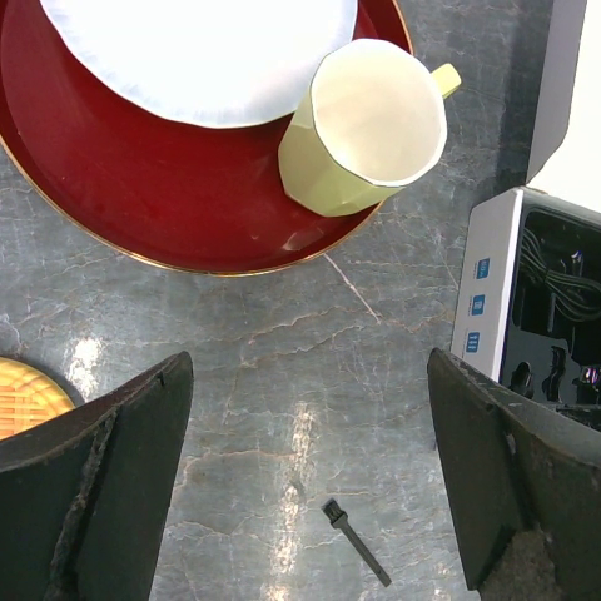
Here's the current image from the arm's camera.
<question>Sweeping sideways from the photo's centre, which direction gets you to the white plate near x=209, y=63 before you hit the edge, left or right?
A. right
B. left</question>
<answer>B. left</answer>
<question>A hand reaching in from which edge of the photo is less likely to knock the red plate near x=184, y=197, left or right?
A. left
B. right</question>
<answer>B. right</answer>
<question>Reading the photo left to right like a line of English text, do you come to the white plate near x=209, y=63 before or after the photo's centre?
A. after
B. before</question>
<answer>B. before</answer>
